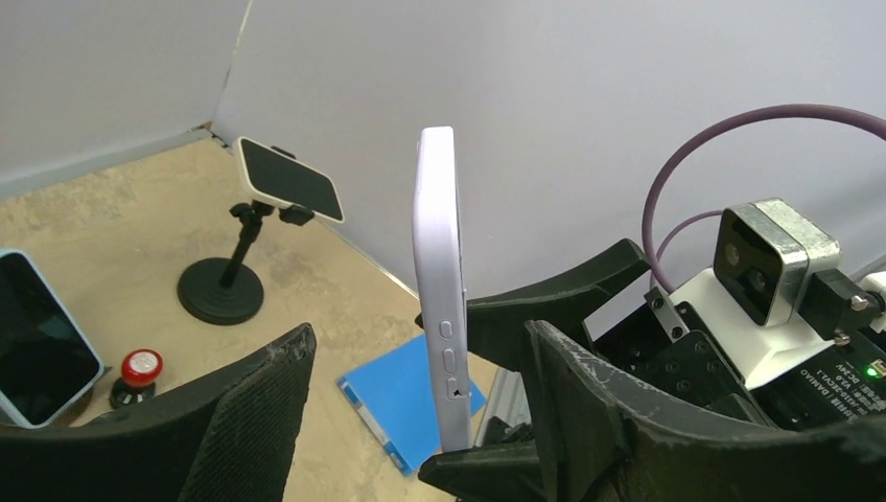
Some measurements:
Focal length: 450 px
How far do the fingertips need to slide left or right to match up with the red knob at (142, 363)? Roughly is fine. Reply in plain English. Answer: Just about 12 inches left.
Depth estimate for the red knob at (142, 363), please. Roughly is fine. Reply in plain English. Answer: That's 18 inches.
Sighting down the gripper, is the phone at (435, 230) within 1 inch of that line? True or false? Answer: False
